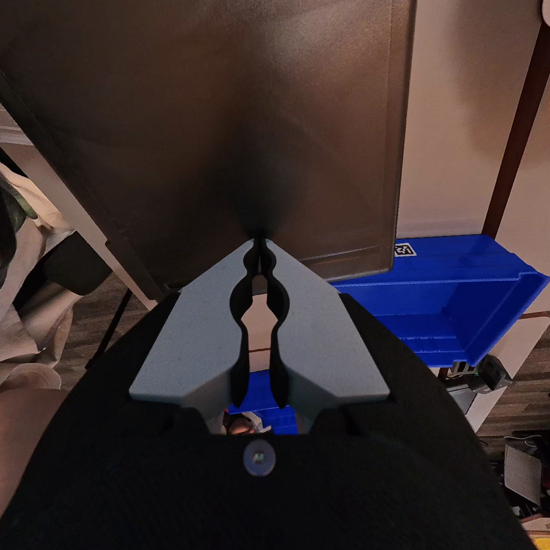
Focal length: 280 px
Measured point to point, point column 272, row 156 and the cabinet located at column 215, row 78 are 3.7 cm apart.
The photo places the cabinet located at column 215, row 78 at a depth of 10.0 cm.
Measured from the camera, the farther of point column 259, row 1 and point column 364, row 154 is point column 364, row 154.
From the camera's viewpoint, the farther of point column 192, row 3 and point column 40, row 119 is point column 40, row 119.
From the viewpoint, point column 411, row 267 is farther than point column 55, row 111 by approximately 26.0 cm.
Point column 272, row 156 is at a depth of 12.1 cm.
